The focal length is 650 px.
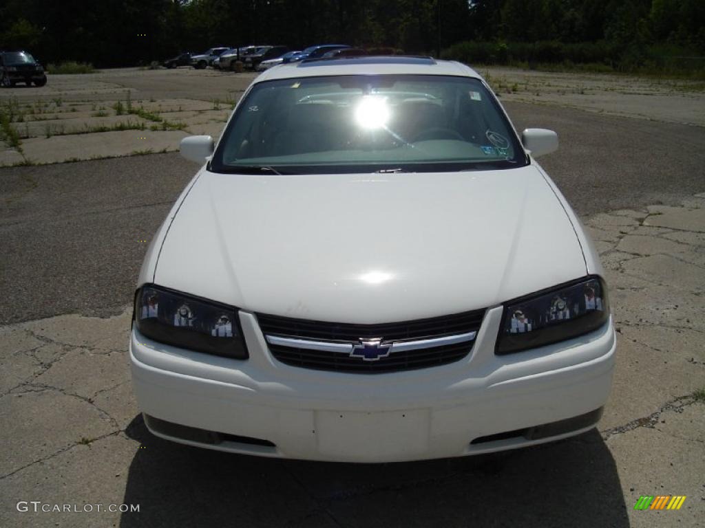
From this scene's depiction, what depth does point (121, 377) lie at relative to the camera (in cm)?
343

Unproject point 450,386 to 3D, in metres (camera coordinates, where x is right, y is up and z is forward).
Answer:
(0.32, -0.40, 2.12)

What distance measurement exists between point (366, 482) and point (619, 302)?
8.08ft

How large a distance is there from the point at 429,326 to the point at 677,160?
8.33 meters

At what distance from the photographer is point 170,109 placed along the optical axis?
16766 millimetres

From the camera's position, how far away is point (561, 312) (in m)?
2.31

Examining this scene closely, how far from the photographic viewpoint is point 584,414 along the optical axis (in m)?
2.30

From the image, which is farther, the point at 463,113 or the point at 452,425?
the point at 463,113

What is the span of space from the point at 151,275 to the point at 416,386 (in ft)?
3.63

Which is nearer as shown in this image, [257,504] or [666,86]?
[257,504]

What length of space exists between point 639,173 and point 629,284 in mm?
4258

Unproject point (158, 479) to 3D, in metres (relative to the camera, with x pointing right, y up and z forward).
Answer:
(-0.79, -0.88, 2.63)

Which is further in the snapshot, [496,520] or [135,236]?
[135,236]

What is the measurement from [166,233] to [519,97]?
18.9 metres

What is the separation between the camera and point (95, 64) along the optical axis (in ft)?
224

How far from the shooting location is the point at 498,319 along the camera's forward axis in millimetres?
2205

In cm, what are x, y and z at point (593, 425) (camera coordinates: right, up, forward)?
(89, -60, 238)

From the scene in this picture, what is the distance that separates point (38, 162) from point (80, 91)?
19.4m

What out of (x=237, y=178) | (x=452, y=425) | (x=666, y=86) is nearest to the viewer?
(x=452, y=425)

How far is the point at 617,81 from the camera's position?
3178 centimetres

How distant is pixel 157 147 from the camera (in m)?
10.5

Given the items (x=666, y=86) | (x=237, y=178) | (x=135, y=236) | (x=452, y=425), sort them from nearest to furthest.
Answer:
1. (x=452, y=425)
2. (x=237, y=178)
3. (x=135, y=236)
4. (x=666, y=86)

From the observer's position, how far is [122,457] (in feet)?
9.09
